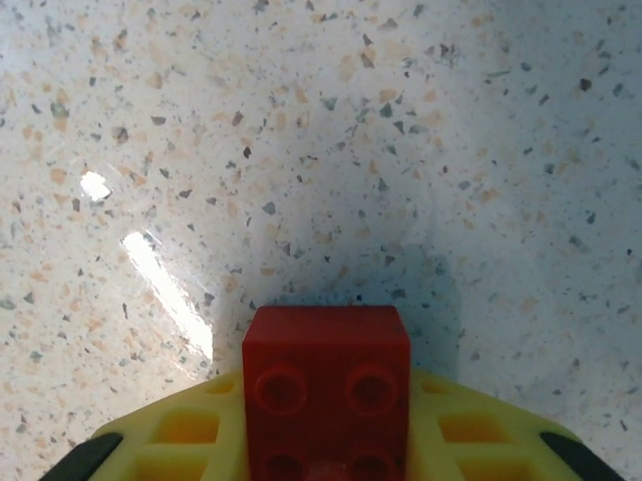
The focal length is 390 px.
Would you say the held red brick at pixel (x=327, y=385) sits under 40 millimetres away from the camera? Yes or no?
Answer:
No
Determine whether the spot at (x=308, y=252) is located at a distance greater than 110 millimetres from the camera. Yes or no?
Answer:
No
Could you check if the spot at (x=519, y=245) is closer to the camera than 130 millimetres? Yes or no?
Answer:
Yes
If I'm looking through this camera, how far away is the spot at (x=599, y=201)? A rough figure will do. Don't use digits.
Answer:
Eighty-three millimetres
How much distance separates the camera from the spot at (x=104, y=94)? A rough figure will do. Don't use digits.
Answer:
Eighty-three millimetres
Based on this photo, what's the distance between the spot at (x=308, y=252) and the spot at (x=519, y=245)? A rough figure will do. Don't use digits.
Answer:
Forty-six millimetres
